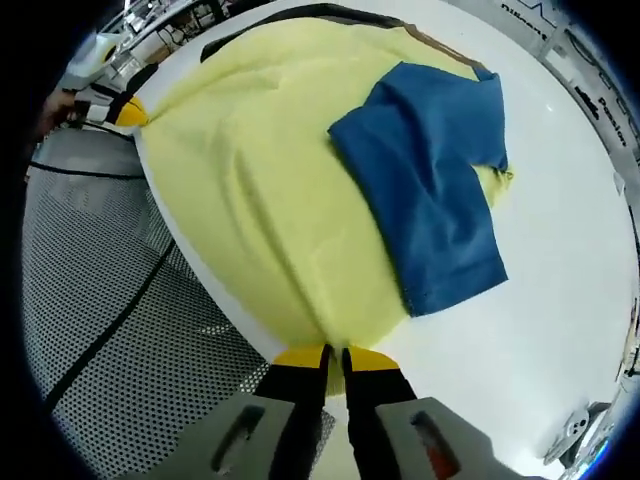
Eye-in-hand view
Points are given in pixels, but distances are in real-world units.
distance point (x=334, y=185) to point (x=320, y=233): 0.034 m
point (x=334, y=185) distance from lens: 0.134 m
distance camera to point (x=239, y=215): 0.133 m
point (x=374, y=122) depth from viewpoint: 0.132 m
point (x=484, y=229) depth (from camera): 0.124 m
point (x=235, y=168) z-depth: 0.138 m
